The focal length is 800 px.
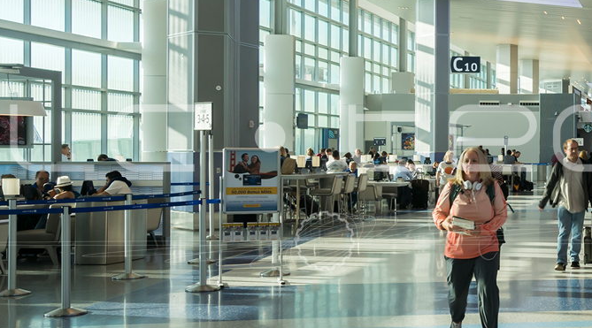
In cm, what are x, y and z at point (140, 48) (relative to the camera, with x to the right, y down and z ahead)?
(-446, -333, 2289)

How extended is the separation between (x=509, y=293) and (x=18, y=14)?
15353 mm

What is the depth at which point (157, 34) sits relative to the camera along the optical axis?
68.1 feet

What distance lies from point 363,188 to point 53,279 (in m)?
9.15

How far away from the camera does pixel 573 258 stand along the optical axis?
8.86 m

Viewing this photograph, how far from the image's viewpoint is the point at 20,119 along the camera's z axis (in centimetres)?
1254

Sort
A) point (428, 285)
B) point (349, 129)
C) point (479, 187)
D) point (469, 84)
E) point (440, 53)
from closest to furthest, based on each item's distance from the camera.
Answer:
point (479, 187)
point (428, 285)
point (440, 53)
point (349, 129)
point (469, 84)

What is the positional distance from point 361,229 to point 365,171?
3.82 meters

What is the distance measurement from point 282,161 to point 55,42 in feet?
28.0

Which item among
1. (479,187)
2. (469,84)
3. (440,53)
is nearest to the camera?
(479,187)

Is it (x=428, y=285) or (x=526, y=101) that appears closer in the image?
(x=428, y=285)

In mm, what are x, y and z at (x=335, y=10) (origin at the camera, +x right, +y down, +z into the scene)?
(1702, -6575, 33787)

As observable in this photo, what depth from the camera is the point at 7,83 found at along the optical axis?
2029 cm

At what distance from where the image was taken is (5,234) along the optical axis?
861cm

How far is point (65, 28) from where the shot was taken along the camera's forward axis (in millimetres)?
20574

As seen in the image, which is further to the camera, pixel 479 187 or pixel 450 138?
pixel 450 138

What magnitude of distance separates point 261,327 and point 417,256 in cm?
421

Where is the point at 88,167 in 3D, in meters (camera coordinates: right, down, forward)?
(-2.89, 0.04, 11.27)

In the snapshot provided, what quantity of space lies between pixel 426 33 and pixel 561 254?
17594mm

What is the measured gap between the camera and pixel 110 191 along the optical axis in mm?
9419

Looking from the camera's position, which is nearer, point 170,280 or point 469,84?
point 170,280

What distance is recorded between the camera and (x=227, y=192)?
8140 mm

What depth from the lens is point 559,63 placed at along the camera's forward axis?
4093 cm
